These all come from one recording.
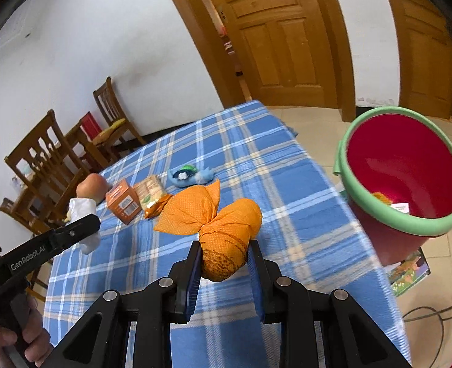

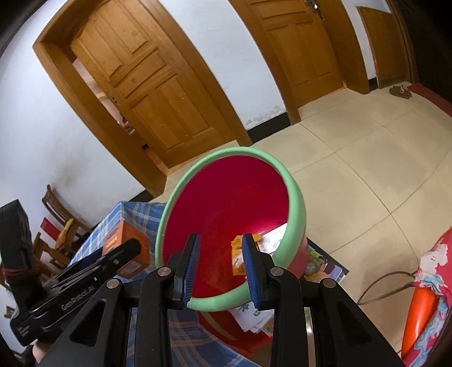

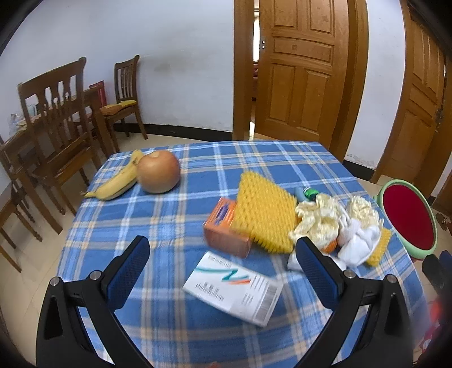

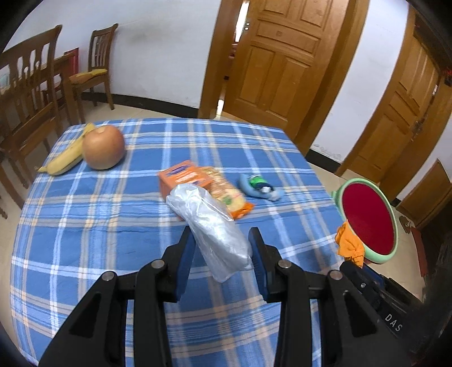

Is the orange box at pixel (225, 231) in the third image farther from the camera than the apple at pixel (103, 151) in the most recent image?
No.
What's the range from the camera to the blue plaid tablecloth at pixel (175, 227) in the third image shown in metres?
0.223 m.
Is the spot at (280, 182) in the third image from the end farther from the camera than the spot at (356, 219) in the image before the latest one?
Yes.
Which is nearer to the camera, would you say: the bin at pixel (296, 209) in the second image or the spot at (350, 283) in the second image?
The bin at pixel (296, 209) in the second image.
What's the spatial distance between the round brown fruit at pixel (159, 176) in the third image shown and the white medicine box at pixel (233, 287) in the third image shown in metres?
0.180 m.
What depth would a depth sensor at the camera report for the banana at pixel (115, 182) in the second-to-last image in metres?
0.252 m.
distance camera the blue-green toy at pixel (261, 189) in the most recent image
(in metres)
0.239 m.
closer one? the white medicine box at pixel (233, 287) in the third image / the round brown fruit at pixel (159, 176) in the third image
The white medicine box.
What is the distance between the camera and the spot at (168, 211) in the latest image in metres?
0.211 m.
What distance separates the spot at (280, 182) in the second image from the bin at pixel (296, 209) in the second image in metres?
0.100 m.
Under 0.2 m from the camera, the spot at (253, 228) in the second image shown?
No.
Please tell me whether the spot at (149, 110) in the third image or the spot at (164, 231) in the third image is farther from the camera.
The spot at (149, 110) in the third image.
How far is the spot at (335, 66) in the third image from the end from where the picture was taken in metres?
1.086 m.
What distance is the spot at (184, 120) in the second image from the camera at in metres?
1.397 m.
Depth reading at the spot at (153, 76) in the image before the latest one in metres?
1.318 m.
